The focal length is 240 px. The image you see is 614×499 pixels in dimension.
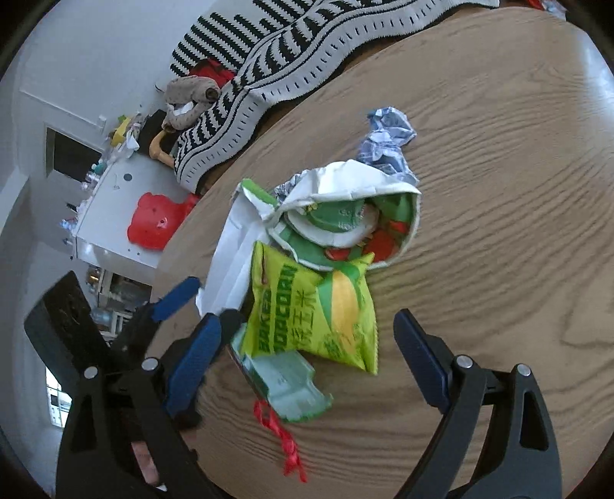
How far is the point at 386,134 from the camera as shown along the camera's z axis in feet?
0.492

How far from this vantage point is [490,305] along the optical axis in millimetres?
99

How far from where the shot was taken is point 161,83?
3.200 feet

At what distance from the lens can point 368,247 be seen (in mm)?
153

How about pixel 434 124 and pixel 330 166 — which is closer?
pixel 330 166

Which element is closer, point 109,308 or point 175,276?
point 175,276

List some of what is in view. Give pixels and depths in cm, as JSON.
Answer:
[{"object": "red ribbon", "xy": [284, 434], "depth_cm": 15.0}, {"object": "yellow-green popcorn bag", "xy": [322, 307], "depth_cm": 12.6}, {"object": "crumpled blue-white wrapper", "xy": [388, 134], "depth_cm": 15.0}, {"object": "red stool", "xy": [154, 223], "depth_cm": 113.0}, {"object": "pale green flattened box", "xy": [292, 388], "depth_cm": 13.9}]

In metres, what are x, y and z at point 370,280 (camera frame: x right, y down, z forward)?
(0.044, 0.020, 0.159)

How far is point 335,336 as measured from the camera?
0.413 feet

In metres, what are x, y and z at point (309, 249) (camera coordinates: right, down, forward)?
(0.001, -0.001, 0.153)

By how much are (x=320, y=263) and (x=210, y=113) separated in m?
0.947

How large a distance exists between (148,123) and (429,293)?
1.750 metres

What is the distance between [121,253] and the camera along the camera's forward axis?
3.352 ft

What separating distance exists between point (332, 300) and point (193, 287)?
15.0 cm

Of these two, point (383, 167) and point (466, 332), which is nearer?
point (466, 332)

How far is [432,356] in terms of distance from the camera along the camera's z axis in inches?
2.87

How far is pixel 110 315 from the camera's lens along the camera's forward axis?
2.414m

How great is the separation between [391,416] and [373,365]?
38 millimetres
